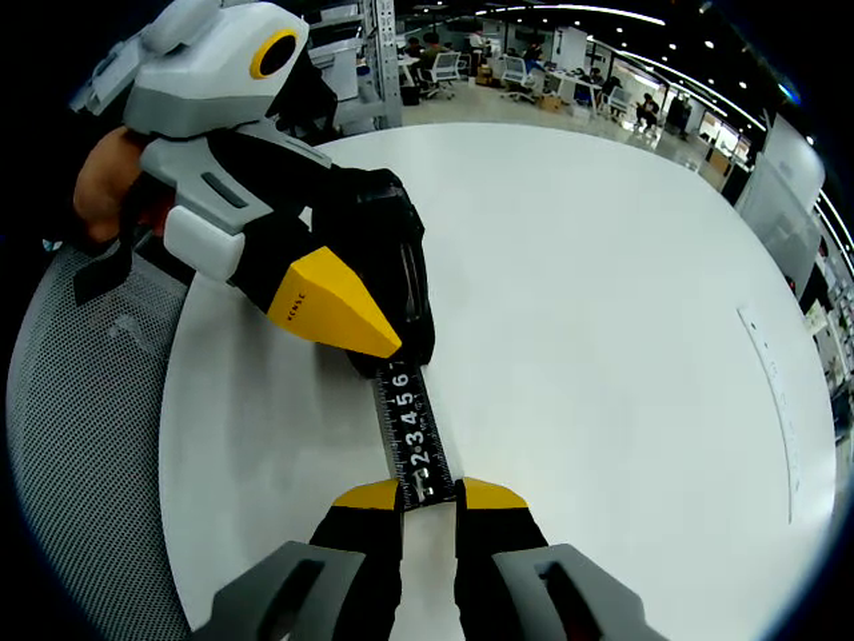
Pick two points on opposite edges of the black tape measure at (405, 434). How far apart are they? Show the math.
Actual size: about 2.3 cm
Edges: (385, 441), (435, 426)
Size in the image = sqrt((435 - 385)^2 + (441 - 426)^2) = 52 px
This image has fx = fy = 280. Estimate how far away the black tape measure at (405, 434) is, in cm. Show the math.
Distance = focal length * actual size / size in the image = 280 * 2.3 / 52 = 12.4 cm
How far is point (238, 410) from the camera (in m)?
0.14
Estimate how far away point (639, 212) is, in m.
0.24
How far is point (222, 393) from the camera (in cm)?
15.1
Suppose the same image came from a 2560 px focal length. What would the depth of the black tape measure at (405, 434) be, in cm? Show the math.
Distance = focal length * actual size / size in the image = 2560 * 2.3 / 52 = 113.2 cm
